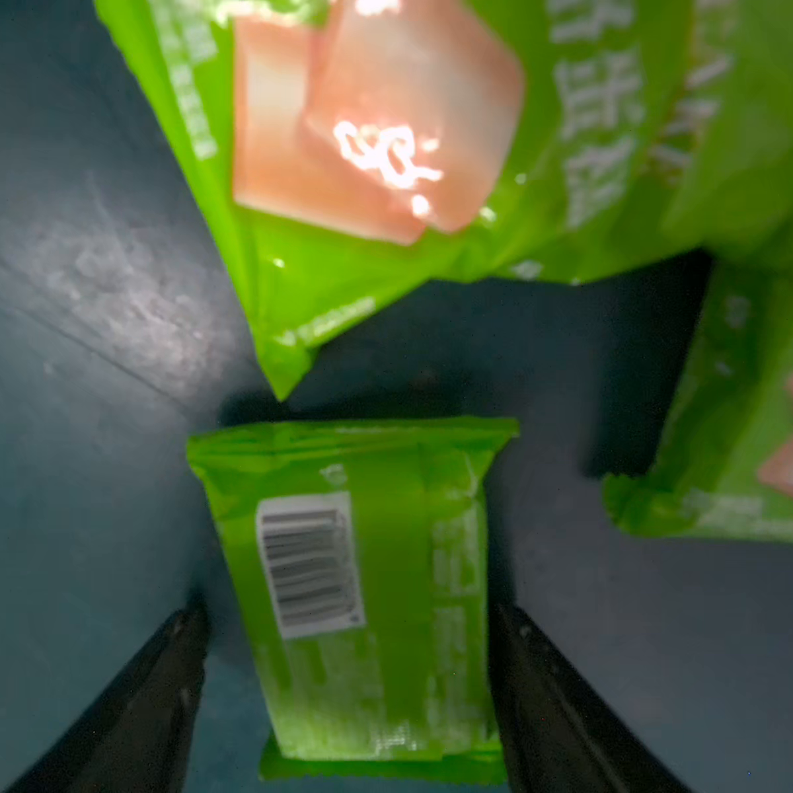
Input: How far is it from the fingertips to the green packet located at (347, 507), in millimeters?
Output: 44 mm.
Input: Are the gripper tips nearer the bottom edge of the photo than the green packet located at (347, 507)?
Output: Yes.
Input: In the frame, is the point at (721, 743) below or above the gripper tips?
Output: Below.
